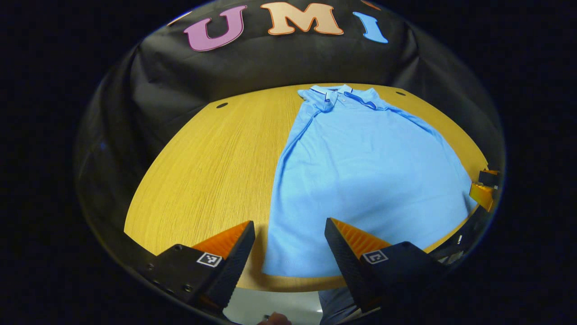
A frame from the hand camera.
Operator: Distance of the spot at (304,64) from camera < 300 mm? Yes or no?
Robot: no
Operator: Am I right that the spot at (208,235) is closer to the camera than the spot at (214,257), or not? Yes or no?
Robot: no
Operator: Could you check which is nearer to the camera, the spot at (359,121) or the spot at (388,135)?
Robot: the spot at (388,135)
